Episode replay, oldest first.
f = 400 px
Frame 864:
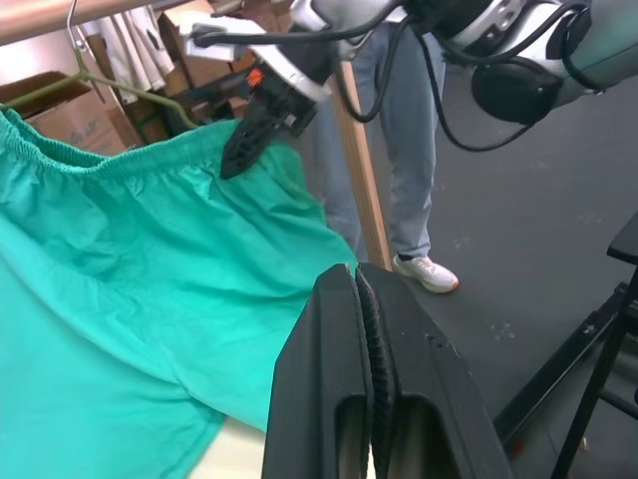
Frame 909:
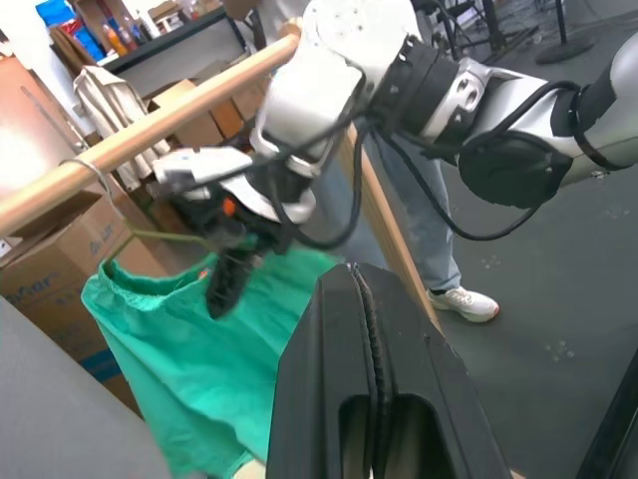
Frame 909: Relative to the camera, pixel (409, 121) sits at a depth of 10.9 inches.
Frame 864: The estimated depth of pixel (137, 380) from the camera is 12.1 inches.
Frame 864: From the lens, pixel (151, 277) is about 13.6 inches away.
